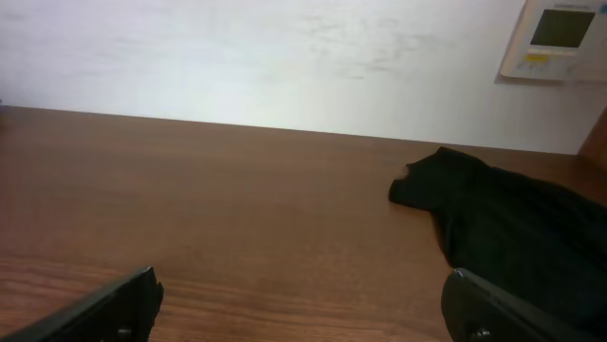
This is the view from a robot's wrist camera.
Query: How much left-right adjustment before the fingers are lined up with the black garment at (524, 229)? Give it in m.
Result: Right by 0.267 m.
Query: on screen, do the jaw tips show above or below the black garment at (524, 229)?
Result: Below.
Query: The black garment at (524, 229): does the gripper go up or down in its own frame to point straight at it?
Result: Down.
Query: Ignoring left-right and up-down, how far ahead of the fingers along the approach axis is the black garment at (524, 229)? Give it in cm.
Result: 23.4 cm.
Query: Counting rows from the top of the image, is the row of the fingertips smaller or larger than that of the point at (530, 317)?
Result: Smaller.
